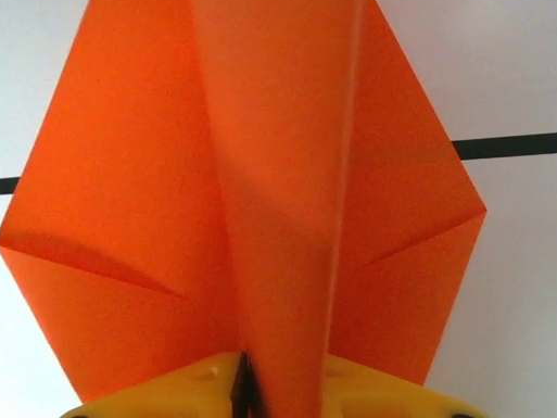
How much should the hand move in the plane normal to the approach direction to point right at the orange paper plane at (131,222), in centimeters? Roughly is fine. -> It's 3 cm to the left and 3 cm up in the gripper's frame.
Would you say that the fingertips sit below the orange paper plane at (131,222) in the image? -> Yes.
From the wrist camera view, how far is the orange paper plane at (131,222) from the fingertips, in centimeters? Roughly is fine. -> Distance is 4 cm.
